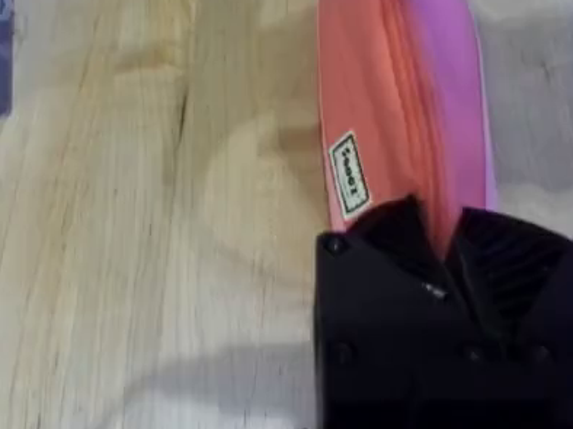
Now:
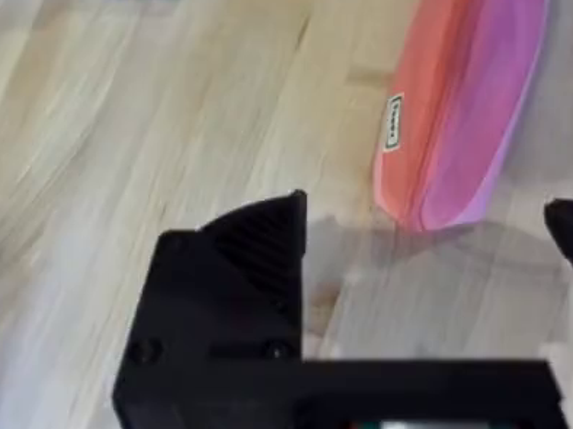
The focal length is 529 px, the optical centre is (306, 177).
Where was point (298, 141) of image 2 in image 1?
[218, 251]
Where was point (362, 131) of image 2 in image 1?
[300, 211]
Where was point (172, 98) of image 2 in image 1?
[19, 248]
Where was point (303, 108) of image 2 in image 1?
[211, 205]
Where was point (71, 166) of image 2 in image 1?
out of view
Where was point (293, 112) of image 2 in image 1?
[199, 215]
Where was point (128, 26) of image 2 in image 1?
out of view
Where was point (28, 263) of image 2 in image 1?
out of view
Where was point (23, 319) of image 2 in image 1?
out of view
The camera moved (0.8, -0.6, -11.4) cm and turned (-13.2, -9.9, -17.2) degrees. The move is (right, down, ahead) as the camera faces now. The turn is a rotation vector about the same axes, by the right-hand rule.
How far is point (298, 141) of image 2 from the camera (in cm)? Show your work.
In image 1: (218, 251)
Lens distortion: small
Corrected for the turn = (218, 251) rotated by (13.2, 9.9, 17.2) degrees = (310, 115)
Shift in y = 115 - 141 = -26 px
Pixels from centre = 115 - 177 = -62 px
Depth = (focal length * move down - pixels from centre * move ahead) / shift = (529 * (-0.6) - (-62) * (-11.4)) / (-26) = (-317.4 - 706.8) / (-26) = -1024.2 / (-26) = 39.4 cm
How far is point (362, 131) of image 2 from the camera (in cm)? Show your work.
In image 1: (300, 211)
Lens distortion: small
Corrected for the turn = (300, 211) rotated by (13.2, 9.9, 17.2) degrees = (400, 100)
Shift in x = 400 - 362 = 38 px
Pixels from centre = 400 - 306 = 94 px
Depth = (focal length * move right - pixels from centre * move ahead) / shift = (529 * 0.8 - 94 * (-11.4)) / 38 = (423.2 - (-1071.6)) / 38 = 1494.8 / 38 = 39.3 cm
